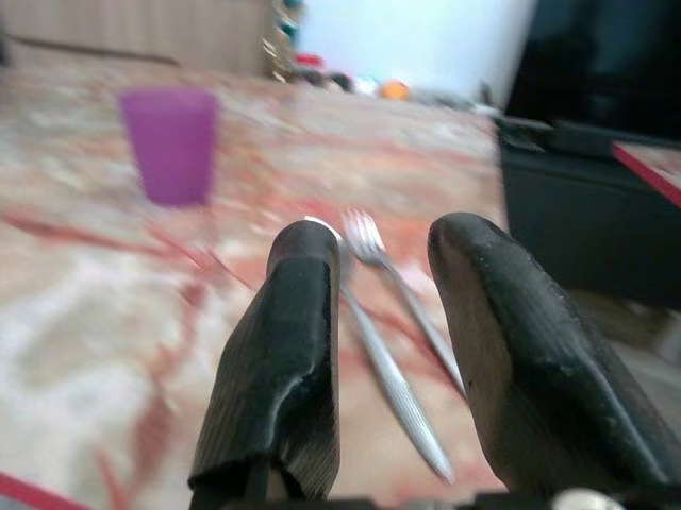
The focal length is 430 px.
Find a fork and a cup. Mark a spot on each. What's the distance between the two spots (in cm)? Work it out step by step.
Fork: at (369, 231), depth ≈ 33.8 cm
Cup: at (168, 142), depth ≈ 31.0 cm
Gap in the image plane ≈ 16.0 cm
Depth gap = 33.8 - 31.0 = 2.8 cm
Total distance = sqrt(gap in the image plane^2 + depth gap^2) = sqrt(16.0^2 + 2.8^2) = 16.2 cm
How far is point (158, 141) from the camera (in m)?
0.308
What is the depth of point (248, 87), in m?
0.859
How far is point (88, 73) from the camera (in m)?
0.786
